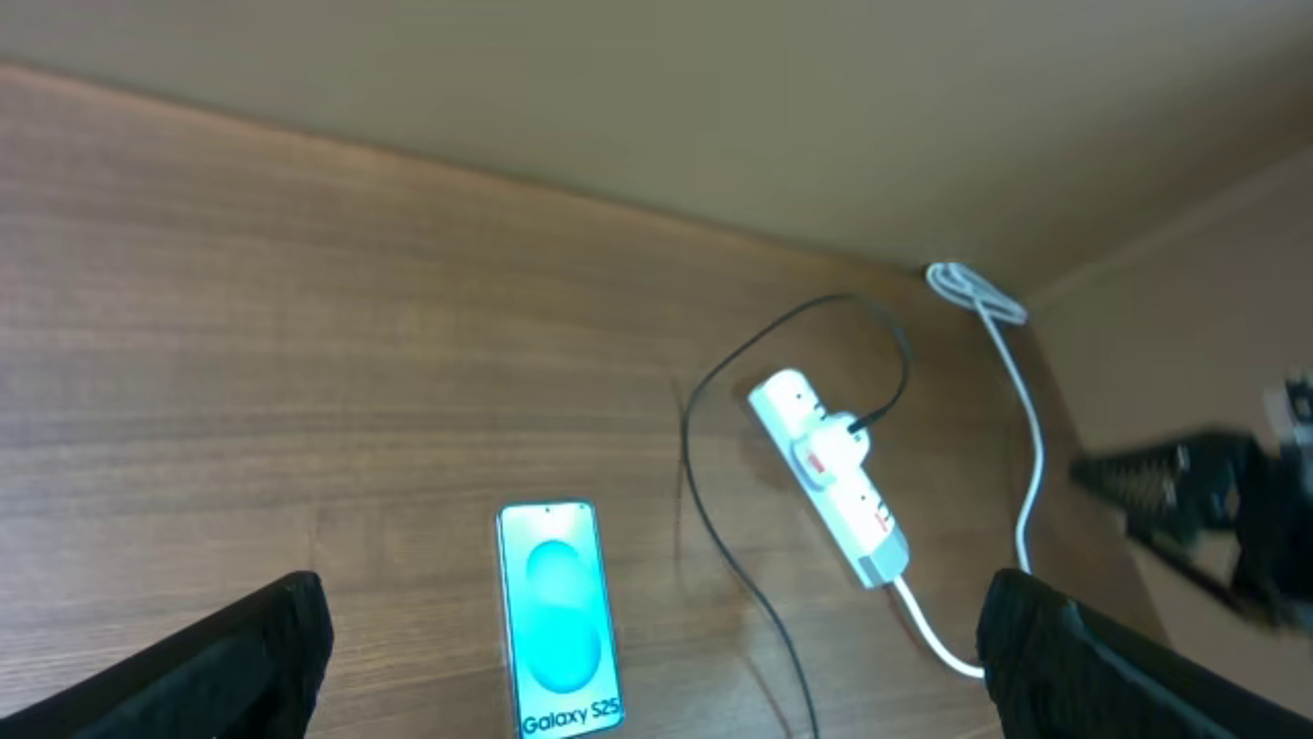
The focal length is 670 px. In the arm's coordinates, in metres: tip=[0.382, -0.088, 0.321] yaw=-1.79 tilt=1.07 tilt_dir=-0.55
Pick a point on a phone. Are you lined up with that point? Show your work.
Phone: pixel (567, 696)
Where the gripper would land if lowered vertically: (330, 710)
Offset right in the picture ~ 0.136 m
Offset up in the picture ~ 0.012 m
Picture right, in the arm's axes = (cos(yaw), sin(yaw)) = (cos(-1.79), sin(-1.79)) = (-0.217, -0.976)
Picture up, in the arm's axes = (-sin(yaw), cos(yaw)) = (0.976, -0.217)
Move = offset right * picture right + offset up * picture up = 0.136 * (-0.217, -0.976) + 0.012 * (0.976, -0.217) = (-0.018, -0.135) m
Goal = tip + move = (0.382, -0.088) + (-0.018, -0.135) = (0.364, -0.223) m
Distance to move = sqrt((-0.018)**2 + (-0.135)**2) = 0.136 m
Lined up (within 0.02 m)? 0.136 >= 0.02, so no
